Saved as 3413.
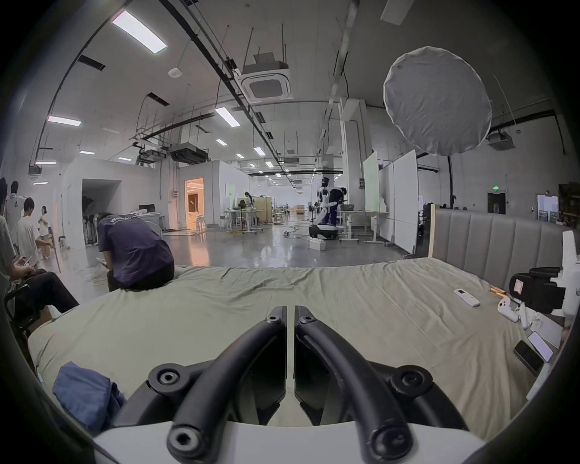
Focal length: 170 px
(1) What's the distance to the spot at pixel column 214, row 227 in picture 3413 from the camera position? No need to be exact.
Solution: Roughly 6.7 m
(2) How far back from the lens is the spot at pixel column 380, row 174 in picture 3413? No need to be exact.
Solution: Roughly 3.8 m
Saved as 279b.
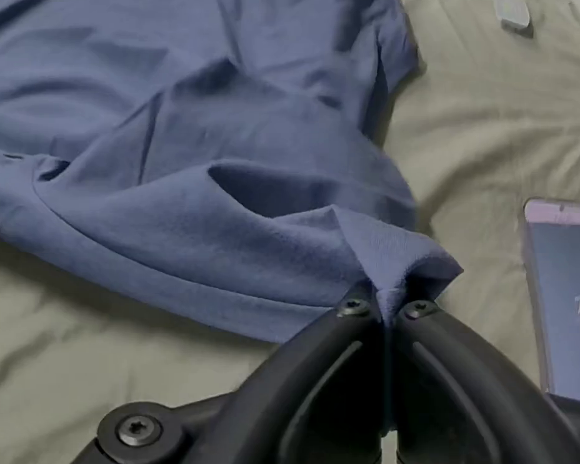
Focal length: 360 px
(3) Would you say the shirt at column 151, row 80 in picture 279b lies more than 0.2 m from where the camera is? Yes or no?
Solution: Yes
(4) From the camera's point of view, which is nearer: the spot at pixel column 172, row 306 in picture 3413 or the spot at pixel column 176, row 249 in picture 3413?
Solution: The spot at pixel column 172, row 306 in picture 3413
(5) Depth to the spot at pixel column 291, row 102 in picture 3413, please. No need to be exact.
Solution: Roughly 5.3 m
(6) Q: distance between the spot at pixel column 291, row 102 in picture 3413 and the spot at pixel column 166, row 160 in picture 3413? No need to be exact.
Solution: Roughly 5.7 m
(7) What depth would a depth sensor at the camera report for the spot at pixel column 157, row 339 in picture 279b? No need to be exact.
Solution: Roughly 0.2 m
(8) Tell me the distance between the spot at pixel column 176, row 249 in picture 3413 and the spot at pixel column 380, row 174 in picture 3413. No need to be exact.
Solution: Roughly 5.5 m
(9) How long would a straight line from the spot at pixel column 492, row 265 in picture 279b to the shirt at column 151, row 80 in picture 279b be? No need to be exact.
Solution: Roughly 0.3 m
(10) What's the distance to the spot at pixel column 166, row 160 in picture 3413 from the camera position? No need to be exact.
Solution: Roughly 5.7 m
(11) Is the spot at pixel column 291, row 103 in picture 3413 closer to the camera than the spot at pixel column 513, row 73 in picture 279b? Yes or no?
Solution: No
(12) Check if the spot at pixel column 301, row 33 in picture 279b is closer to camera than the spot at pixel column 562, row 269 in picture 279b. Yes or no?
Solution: No
